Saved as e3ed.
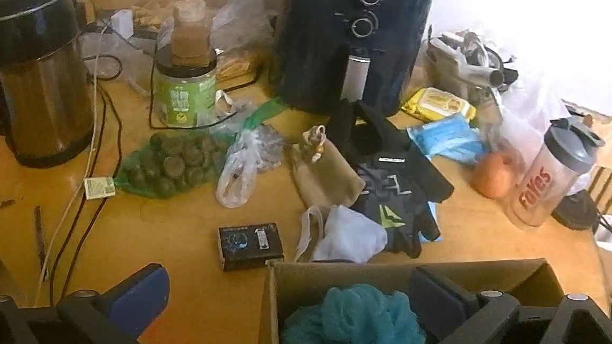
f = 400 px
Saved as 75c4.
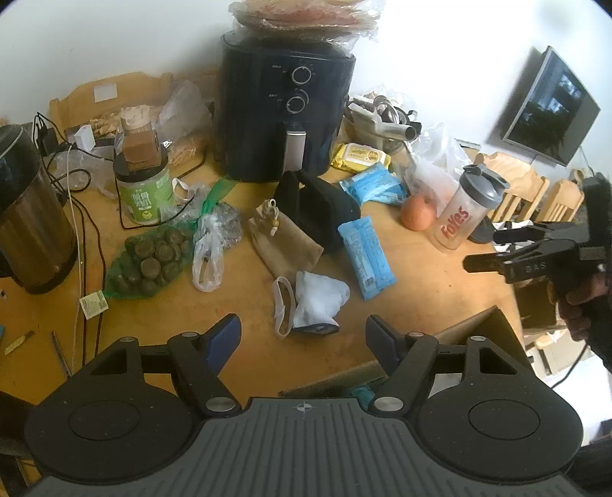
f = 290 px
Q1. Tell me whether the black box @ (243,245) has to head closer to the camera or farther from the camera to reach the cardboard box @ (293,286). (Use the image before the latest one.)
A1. closer

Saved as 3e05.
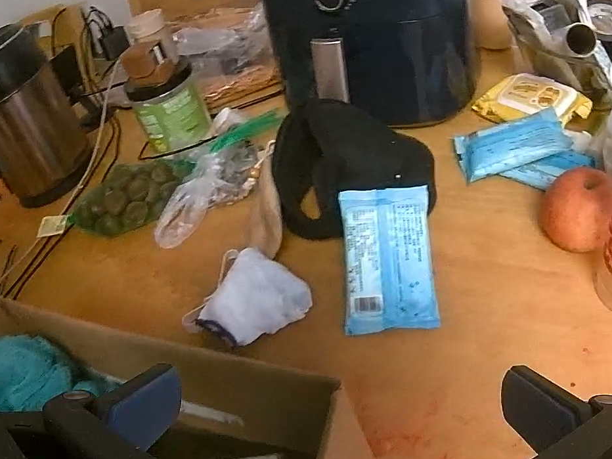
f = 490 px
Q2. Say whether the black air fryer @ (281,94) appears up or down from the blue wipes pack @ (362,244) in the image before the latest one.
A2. up

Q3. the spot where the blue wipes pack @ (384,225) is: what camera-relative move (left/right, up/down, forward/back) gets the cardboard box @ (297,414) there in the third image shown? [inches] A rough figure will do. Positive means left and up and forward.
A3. [-2, 4, 7]

